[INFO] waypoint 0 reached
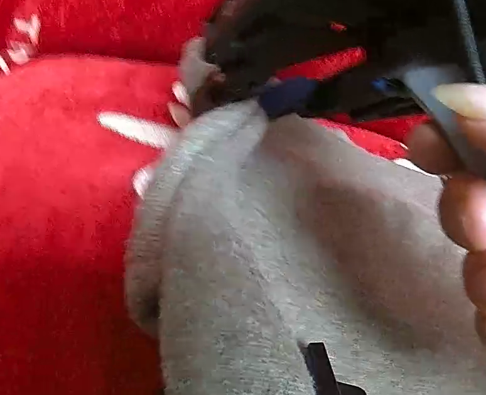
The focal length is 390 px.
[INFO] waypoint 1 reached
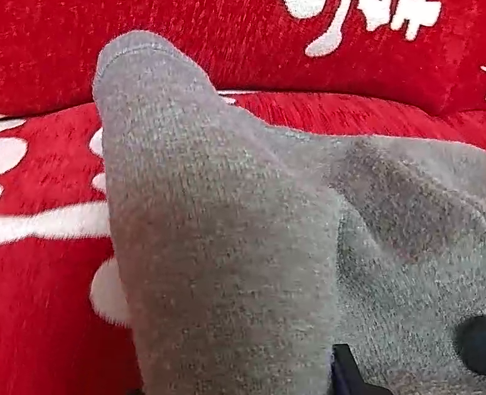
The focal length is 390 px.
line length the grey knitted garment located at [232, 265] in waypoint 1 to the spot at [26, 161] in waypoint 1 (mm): 243
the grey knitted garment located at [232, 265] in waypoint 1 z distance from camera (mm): 104
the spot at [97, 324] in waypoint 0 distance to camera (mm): 126
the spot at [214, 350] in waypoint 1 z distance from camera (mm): 89
